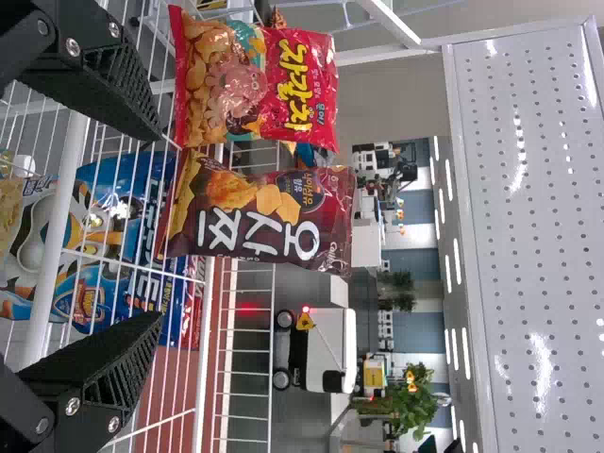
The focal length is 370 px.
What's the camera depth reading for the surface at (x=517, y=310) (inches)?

16.5

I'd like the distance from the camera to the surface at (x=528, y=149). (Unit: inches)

18.0

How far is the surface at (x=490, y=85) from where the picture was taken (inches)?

19.2

